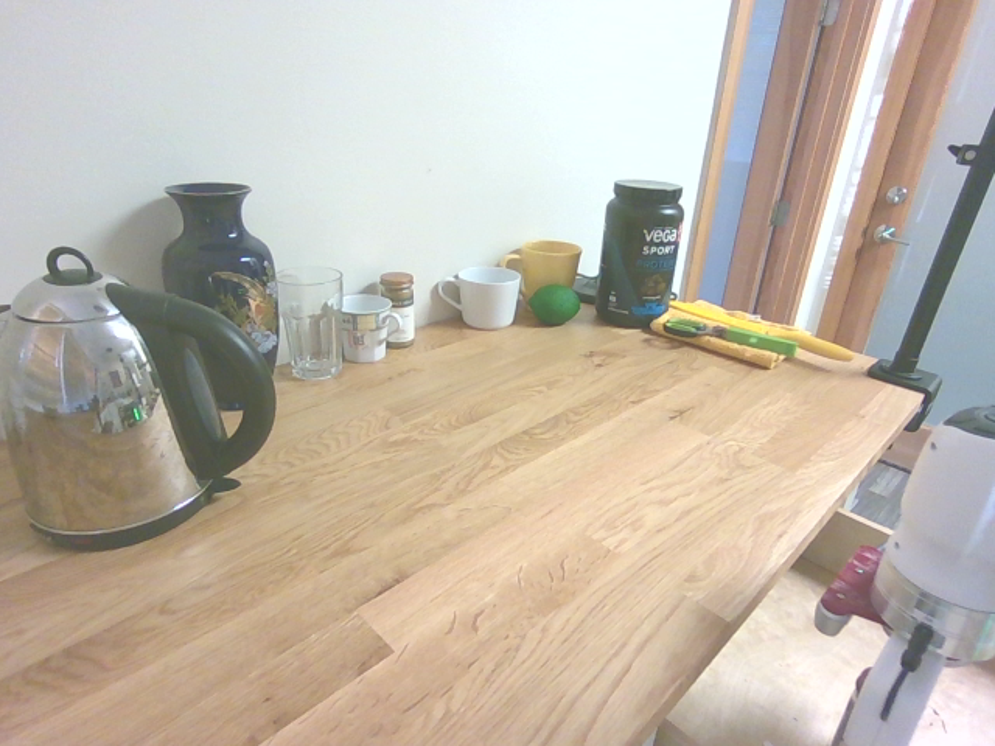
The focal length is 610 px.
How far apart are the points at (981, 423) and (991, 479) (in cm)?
3.8
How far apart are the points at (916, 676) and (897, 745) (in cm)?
4.7
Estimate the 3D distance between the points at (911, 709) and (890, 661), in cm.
3.3
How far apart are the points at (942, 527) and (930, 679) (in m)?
0.109
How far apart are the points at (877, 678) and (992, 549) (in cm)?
11.8
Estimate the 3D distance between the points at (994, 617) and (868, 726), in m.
0.114
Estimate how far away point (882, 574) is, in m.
0.466
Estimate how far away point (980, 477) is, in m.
0.391
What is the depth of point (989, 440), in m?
0.388
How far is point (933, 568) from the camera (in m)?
0.425
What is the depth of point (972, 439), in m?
0.395
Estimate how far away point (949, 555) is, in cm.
41.4
